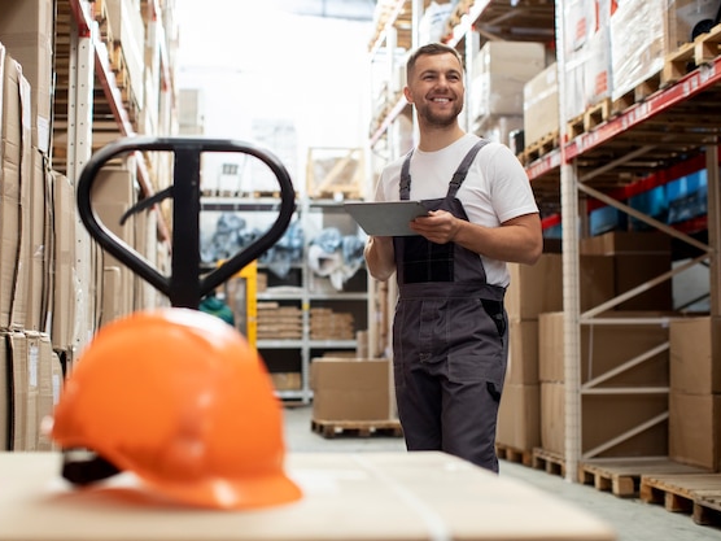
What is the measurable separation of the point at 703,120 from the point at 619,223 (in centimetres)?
379

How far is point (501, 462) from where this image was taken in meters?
8.26

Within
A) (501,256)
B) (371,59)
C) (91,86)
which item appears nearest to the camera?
(501,256)

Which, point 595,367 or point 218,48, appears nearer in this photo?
point 595,367

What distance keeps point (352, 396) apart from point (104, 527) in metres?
9.75

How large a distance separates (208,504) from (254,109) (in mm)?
18078

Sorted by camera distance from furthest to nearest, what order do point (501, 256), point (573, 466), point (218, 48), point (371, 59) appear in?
point (218, 48)
point (371, 59)
point (573, 466)
point (501, 256)

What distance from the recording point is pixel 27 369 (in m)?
3.32

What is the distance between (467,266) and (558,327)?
14.1ft

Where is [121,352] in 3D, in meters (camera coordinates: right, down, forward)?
(-0.30, 0.10, 1.15)

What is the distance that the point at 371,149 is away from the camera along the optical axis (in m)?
13.3

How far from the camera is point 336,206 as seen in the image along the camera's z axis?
55.9 ft

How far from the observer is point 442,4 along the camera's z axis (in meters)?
9.71

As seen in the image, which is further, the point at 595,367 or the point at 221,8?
the point at 221,8

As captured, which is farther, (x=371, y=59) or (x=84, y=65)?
(x=371, y=59)

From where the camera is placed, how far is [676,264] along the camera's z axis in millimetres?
10438

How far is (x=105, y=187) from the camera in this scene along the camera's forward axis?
22.7 ft

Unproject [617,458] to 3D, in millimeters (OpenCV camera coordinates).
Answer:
(1902, 1389, 6936)

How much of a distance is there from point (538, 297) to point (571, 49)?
2.09m

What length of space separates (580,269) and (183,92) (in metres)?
10.2

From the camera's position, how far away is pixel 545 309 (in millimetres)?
7770

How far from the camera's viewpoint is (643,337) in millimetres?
6935

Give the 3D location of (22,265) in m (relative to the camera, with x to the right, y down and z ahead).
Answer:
(-1.23, -0.02, 3.37)
